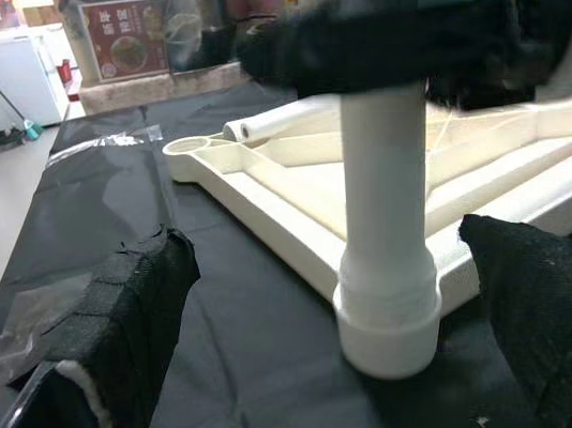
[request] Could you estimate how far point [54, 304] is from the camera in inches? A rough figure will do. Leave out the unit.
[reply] 13
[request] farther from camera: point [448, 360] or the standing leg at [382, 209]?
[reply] point [448, 360]
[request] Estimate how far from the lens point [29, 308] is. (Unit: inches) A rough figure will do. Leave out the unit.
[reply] 13
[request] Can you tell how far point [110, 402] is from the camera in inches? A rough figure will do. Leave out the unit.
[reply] 3
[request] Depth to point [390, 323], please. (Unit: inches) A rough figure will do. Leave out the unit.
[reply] 7
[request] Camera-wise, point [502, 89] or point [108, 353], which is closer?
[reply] point [108, 353]
